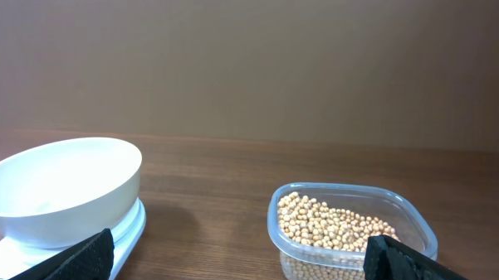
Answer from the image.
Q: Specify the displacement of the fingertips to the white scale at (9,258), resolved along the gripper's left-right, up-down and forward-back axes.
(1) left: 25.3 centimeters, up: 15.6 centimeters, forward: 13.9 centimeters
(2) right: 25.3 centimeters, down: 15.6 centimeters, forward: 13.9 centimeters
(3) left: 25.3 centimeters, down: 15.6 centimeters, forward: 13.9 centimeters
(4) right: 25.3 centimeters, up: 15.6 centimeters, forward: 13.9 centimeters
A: (3)
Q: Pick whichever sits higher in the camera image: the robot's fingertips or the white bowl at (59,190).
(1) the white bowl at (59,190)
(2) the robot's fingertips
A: (1)
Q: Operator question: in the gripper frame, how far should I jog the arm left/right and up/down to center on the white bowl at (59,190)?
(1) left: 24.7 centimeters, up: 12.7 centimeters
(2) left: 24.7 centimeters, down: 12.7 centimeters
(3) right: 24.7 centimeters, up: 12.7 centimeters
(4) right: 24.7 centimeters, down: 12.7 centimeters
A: (2)
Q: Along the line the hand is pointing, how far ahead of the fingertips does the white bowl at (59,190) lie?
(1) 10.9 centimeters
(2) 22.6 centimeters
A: (2)
